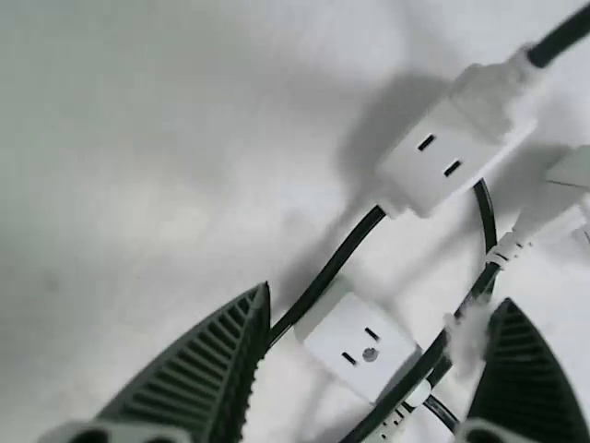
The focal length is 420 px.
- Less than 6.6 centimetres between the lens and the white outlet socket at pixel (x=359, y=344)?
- no
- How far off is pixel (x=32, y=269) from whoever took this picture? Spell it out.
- fifteen centimetres
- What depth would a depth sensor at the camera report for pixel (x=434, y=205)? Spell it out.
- fourteen centimetres
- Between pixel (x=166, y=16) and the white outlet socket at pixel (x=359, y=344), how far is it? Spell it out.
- thirteen centimetres
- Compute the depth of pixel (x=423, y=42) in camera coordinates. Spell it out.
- fifteen centimetres
